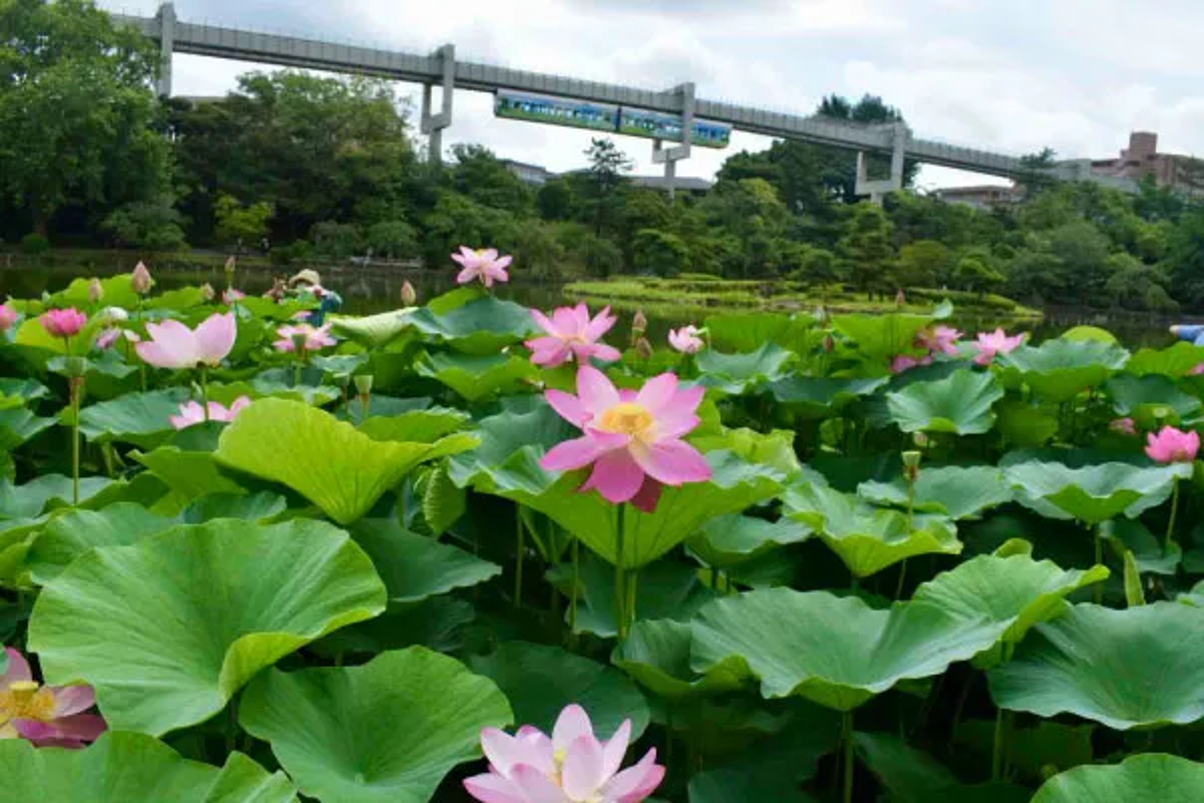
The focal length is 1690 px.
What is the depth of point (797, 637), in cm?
207.7
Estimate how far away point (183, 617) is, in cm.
205.5
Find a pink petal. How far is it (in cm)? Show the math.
Pixel: (673, 462)
Endpoints: (631, 452), (709, 470)
Apparent size = sqrt((709 - 631)^2 + (470 - 452)^2) = 80 px
True size: about 9.7 cm
Depth = focal length * true size / apparent size = 1690 * 9.7 / 80 = 204.9 cm
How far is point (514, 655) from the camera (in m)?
2.074
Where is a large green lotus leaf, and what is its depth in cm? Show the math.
Pixel: (197, 613)
Endpoints: (41, 657), (370, 565)
Apparent size = sqrt((370 - 41)^2 + (657 - 565)^2) = 342 px
True size: about 41.5 cm
Depth = focal length * true size / apparent size = 1690 * 41.5 / 342 = 205.1 cm
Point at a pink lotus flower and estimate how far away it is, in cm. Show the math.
Pixel: (629, 436)
Endpoints: (544, 396), (709, 466)
Apparent size = sqrt((709 - 544)^2 + (466 - 396)^2) = 179 px
True size: about 21.7 cm
Depth = focal length * true size / apparent size = 1690 * 21.7 / 179 = 204.9 cm
